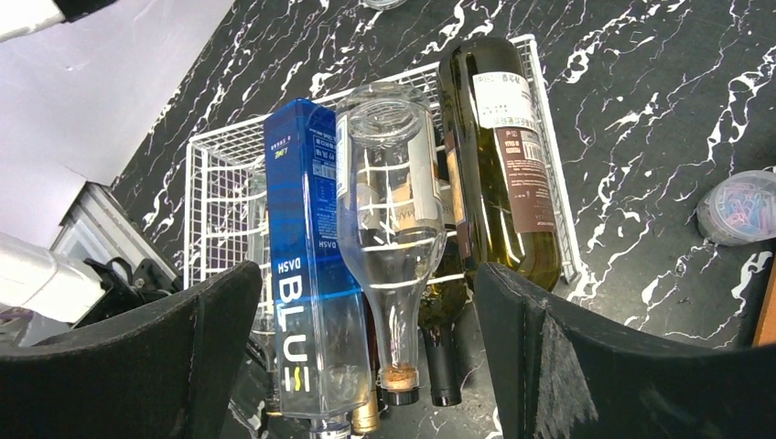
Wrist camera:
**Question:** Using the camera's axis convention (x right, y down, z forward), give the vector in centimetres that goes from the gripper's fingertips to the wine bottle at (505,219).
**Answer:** (9.0, -2.0, 13.1)

